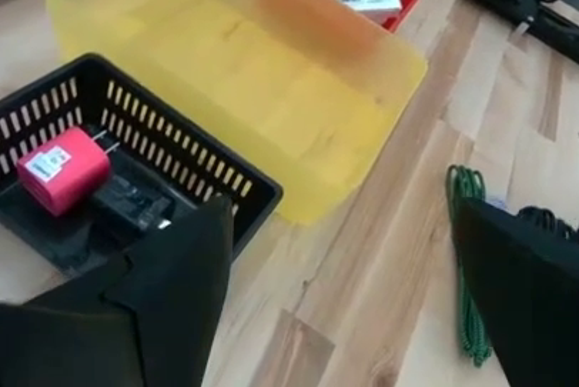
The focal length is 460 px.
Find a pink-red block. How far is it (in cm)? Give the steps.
Pixel: (62, 169)
Endpoints: (31, 195), (98, 143)
Size in the image = sqrt((98 - 31)^2 + (195 - 143)^2) = 85 px
Physical size: about 4.7 cm
Distance = focal length * physical size / size in the image = 460 * 4.7 / 85 = 25.4 cm
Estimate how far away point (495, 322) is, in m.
0.088
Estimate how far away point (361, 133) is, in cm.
41.5
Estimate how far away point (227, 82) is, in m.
0.397
